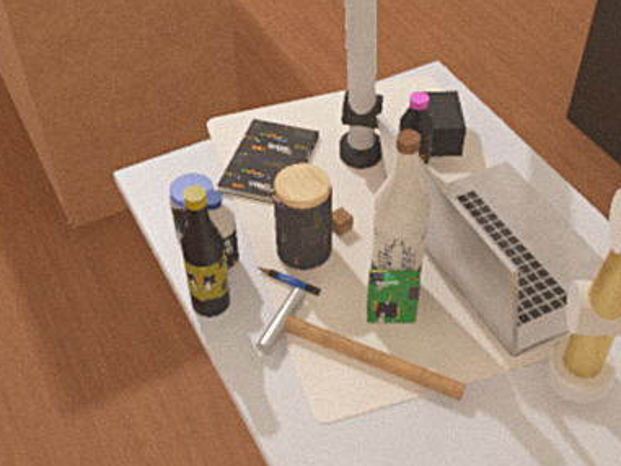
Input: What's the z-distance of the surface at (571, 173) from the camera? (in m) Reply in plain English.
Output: I'd say 2.6m.
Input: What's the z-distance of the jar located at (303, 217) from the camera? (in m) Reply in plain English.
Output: I'd say 1.2m.
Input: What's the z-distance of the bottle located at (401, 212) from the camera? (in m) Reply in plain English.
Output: I'd say 1.2m.
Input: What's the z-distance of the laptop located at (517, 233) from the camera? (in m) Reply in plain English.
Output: I'd say 1.4m.
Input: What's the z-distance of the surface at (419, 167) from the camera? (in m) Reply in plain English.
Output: I'd say 1.2m.
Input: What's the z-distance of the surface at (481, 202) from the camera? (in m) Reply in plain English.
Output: I'd say 1.4m.
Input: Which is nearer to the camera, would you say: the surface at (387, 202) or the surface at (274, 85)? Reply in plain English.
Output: The surface at (387, 202), I think.
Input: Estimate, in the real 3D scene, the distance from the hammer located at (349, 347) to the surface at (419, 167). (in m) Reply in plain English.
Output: About 0.3m, straight-line.
